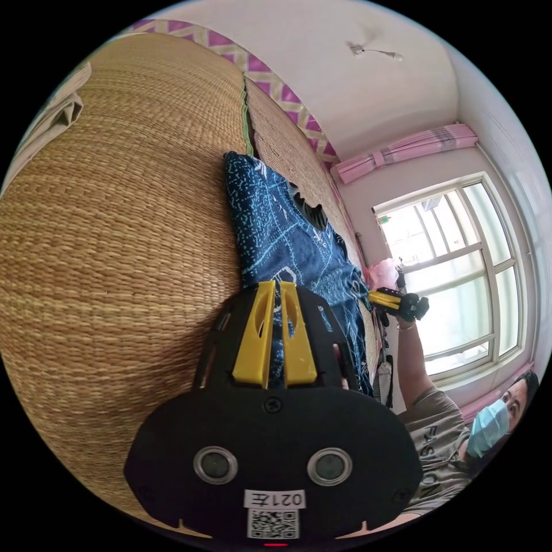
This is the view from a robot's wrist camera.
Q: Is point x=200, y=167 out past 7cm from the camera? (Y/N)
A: Y
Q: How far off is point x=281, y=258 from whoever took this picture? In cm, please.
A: Looks like 21.7cm.
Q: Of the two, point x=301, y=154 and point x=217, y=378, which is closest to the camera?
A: Point x=217, y=378 is closer to the camera.
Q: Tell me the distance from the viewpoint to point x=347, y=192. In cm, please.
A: The depth is 161.7cm.
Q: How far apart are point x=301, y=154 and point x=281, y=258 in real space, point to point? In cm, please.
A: 77.6cm or so.
